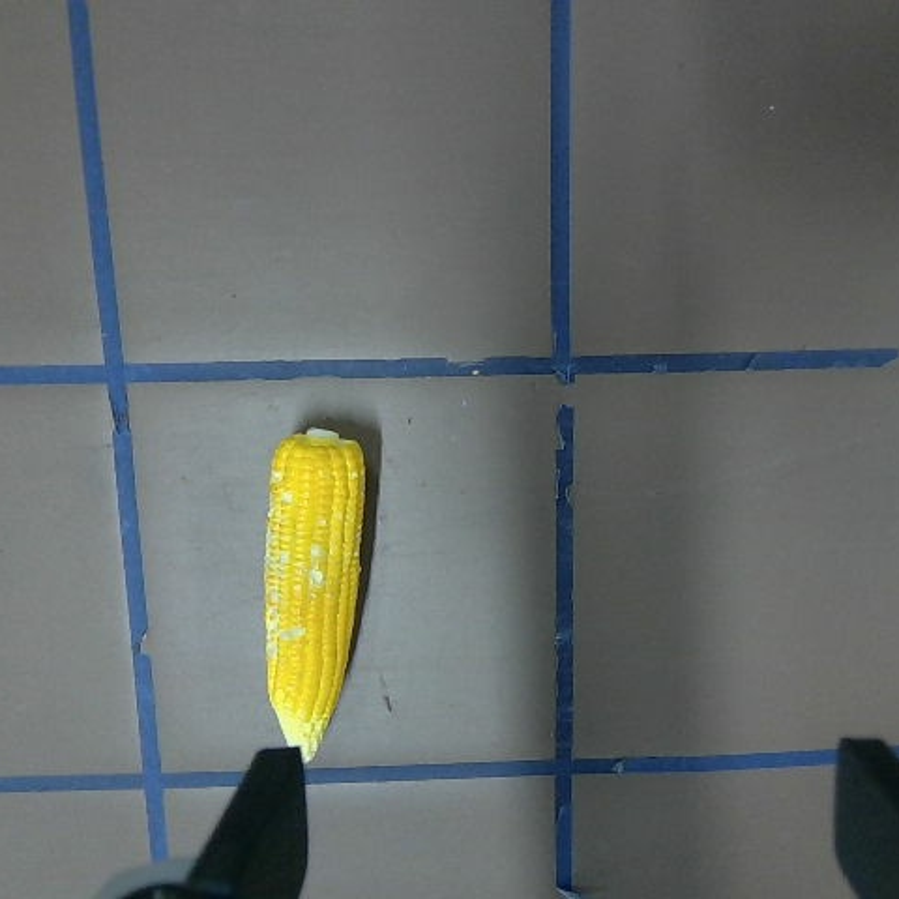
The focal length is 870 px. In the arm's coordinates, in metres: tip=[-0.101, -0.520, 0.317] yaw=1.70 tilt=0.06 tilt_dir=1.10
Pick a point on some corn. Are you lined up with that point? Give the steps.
Corn: pixel (317, 469)
Spot straight below the gripper: (495, 473)
Gap right in the image: about -0.089 m
Gap up in the image: about 0.013 m
Image right, in the arm's axes = (cos(yaw), sin(yaw)) = (cos(1.70), sin(1.70)) = (-0.129, 0.992)
Image up, in the arm's axes = (-sin(yaw), cos(yaw)) = (-0.992, -0.129)
Move = gap right * image right + gap up * image up = -0.089 * (-0.129, 0.992) + 0.013 * (-0.992, -0.129) = (-0.001, -0.090) m
New position = tip + move = (-0.101, -0.520) + (-0.001, -0.090) = (-0.102, -0.610) m
Distance to move = sqrt((-0.001)^2 + (-0.090)^2) = 0.090 m
Lined up (within 0.02 m)? 0.090 >= 0.02, so no
